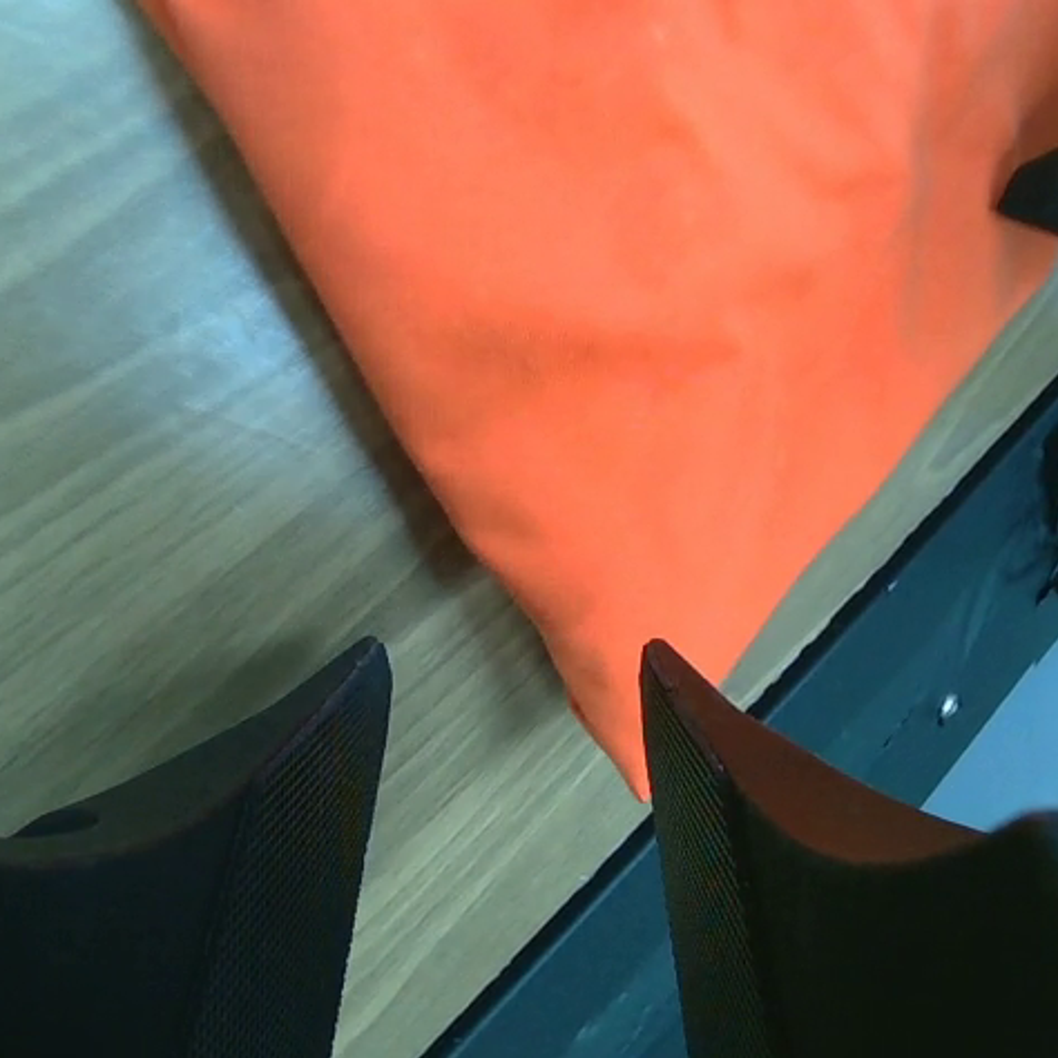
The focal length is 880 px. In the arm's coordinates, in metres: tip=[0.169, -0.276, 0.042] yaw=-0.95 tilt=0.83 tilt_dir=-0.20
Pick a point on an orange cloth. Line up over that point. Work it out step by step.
Orange cloth: pixel (657, 266)
Where the gripper would land: (420, 602)
Error right in the picture ≈ 0.038 m
Error up in the picture ≈ 0.062 m
Picture right, in the arm's axes = (cos(yaw), sin(yaw)) = (cos(-0.95), sin(-0.95)) = (0.582, -0.813)
Picture up, in the arm's axes = (-sin(yaw), cos(yaw)) = (0.813, 0.582)
Move = error right × picture right + error up × picture up = 0.038 × (0.582, -0.813) + 0.062 × (0.813, 0.582) = (0.073, 0.005) m
Target = tip + move = (0.169, -0.276) + (0.073, 0.005) = (0.242, -0.271) m
Length of the move = √(0.073² + 0.005²) = 0.073 m
Lined up before moving (within 0.02 m)? 0.073 ≥ 0.02, so no
